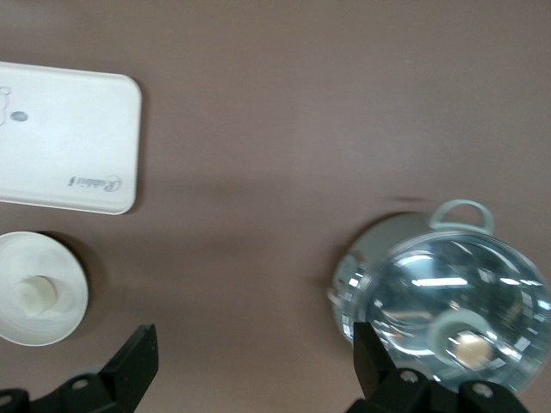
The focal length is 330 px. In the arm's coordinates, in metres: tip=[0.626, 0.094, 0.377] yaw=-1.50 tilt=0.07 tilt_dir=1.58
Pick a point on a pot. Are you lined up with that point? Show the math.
Pot: pixel (485, 292)
Where the gripper would land: (285, 218)
Error right in the image ≈ 0.283 m
Error up in the image ≈ -0.096 m
Image right, in the arm's axes = (cos(yaw), sin(yaw)) = (cos(-1.50), sin(-1.50)) = (0.071, -0.997)
Image up, in the arm's axes = (-sin(yaw), cos(yaw)) = (0.997, 0.071)
Move = error right * image right + error up * image up = 0.283 * (0.071, -0.997) + (-0.096) * (0.997, 0.071) = (-0.076, -0.289) m
Target = tip + move = (0.626, 0.094) + (-0.076, -0.289) = (0.550, -0.195) m
Distance to move = sqrt((-0.076)^2 + (-0.289)^2) = 0.299 m
Lined up (within 0.02 m)? 0.299 >= 0.02, so no
